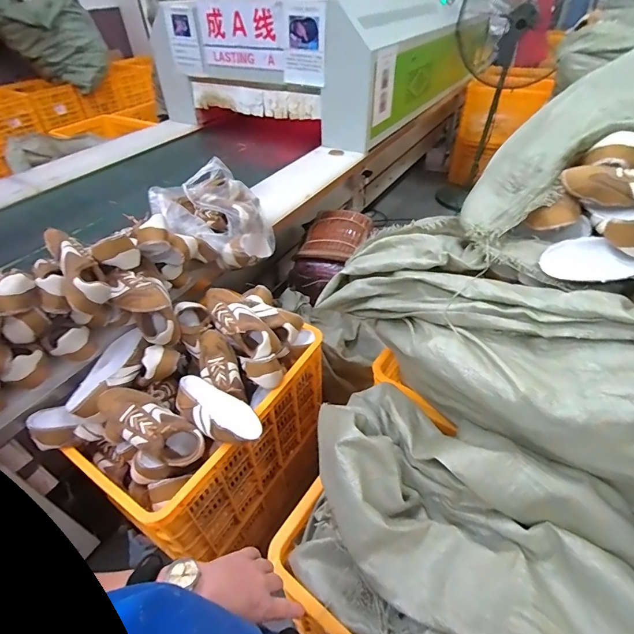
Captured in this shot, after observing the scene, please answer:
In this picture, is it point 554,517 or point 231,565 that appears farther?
point 554,517

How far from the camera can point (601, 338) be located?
53.1 centimetres

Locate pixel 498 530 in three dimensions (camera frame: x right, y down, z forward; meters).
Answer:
(0.265, 0.312, 0.552)

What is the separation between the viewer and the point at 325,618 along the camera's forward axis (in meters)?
0.544

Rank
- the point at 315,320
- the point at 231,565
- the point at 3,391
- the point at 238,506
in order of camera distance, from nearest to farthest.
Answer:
1. the point at 231,565
2. the point at 3,391
3. the point at 238,506
4. the point at 315,320

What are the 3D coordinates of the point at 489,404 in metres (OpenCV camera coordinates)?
(0.250, 0.126, 0.546)

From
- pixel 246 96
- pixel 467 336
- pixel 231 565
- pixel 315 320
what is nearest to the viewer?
pixel 231 565

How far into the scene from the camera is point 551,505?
1.719ft

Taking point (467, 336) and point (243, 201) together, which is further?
point (243, 201)

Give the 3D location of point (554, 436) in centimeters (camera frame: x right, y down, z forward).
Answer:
(31.7, 16.0, 50.4)

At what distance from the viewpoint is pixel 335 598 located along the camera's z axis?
0.560 meters

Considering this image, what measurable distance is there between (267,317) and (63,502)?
0.883 m

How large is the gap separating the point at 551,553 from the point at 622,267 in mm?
433

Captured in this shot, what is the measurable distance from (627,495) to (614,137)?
58.0cm

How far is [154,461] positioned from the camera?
0.787 metres

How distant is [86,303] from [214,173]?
0.563 meters

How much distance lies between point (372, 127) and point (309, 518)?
168.5cm

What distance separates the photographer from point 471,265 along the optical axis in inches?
26.50

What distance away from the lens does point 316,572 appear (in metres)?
0.581

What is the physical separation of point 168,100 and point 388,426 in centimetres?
230.1

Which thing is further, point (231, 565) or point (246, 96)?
point (246, 96)

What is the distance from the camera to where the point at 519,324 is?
58.5 centimetres

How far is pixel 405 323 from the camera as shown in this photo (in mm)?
694
